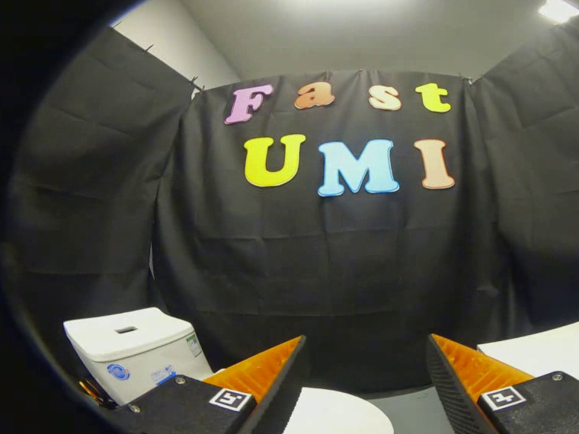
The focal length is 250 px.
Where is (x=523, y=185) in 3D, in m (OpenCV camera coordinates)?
(0.913, -0.178, 0.669)

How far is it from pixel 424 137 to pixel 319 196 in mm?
622

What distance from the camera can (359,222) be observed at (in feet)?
3.291

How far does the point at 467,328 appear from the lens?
794 mm

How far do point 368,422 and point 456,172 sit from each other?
114.7cm

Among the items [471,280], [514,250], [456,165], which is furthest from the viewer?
[456,165]

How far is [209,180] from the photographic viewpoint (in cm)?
122.8

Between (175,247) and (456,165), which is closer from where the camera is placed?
(456,165)

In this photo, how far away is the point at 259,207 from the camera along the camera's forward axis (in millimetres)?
1138

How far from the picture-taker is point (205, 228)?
3.818 ft

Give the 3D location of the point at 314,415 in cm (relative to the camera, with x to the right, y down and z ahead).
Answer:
(0.1, 40.7, 31.8)

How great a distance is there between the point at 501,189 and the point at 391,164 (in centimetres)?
52.7

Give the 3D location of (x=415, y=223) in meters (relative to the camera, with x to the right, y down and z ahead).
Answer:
(0.523, 0.027, 0.949)

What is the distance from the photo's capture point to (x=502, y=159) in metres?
0.792

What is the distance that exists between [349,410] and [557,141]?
1186 millimetres

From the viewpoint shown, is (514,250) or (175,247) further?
(175,247)

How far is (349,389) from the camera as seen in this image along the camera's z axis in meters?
0.856

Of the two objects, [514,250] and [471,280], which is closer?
[514,250]

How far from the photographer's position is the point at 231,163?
1.233 meters

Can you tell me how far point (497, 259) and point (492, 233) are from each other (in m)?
0.137

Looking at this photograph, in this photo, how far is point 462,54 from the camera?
134.8cm

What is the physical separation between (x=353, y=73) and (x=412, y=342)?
168.3 cm

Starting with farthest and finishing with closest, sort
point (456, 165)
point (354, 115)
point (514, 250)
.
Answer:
1. point (354, 115)
2. point (456, 165)
3. point (514, 250)
